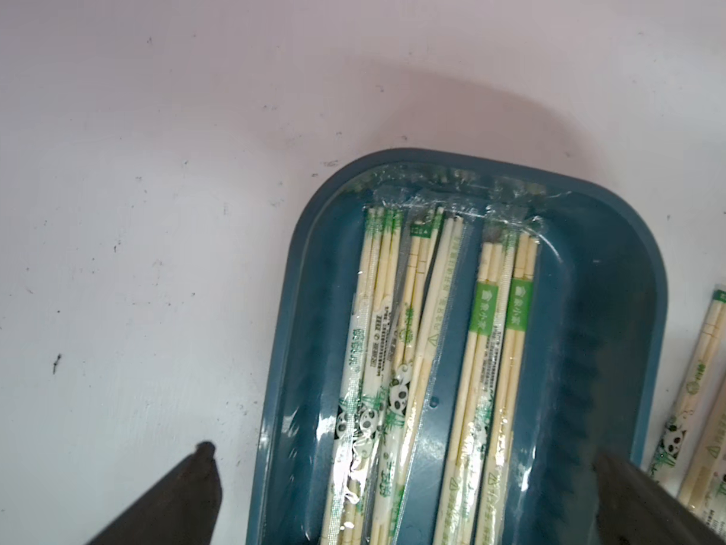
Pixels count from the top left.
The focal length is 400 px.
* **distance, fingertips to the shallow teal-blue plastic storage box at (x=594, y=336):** 15.1 centimeters
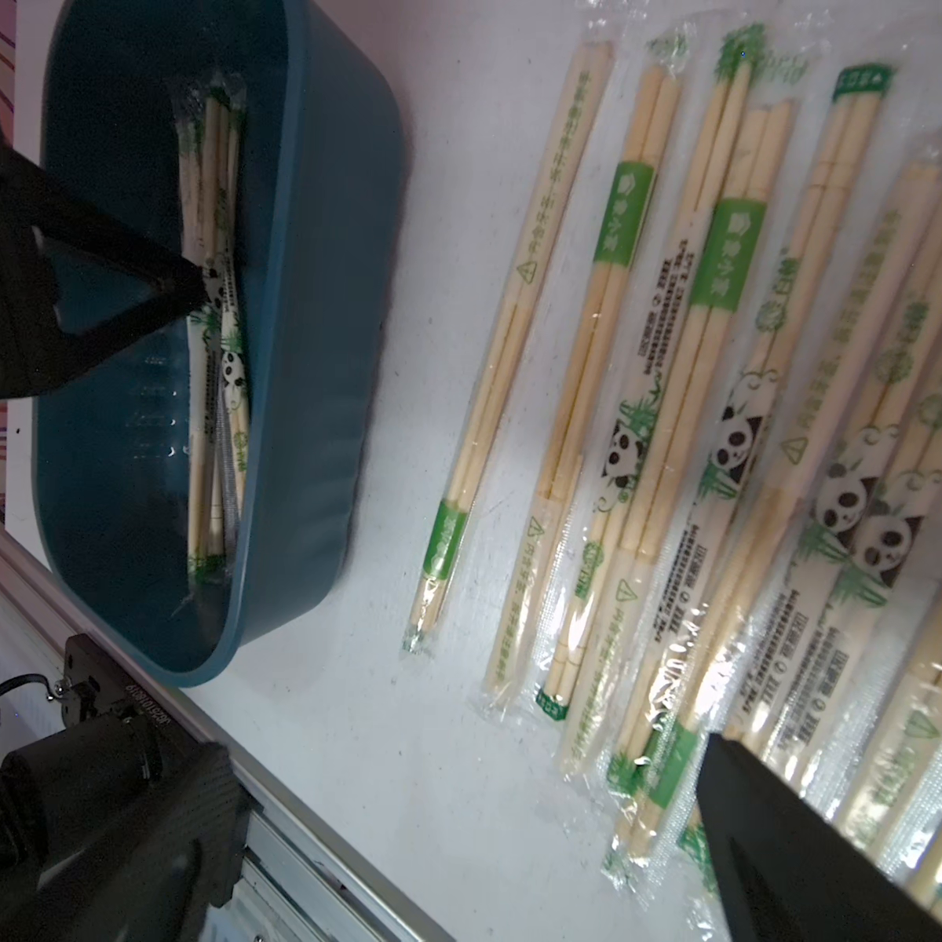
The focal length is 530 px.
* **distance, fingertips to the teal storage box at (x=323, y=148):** 16.4 centimeters
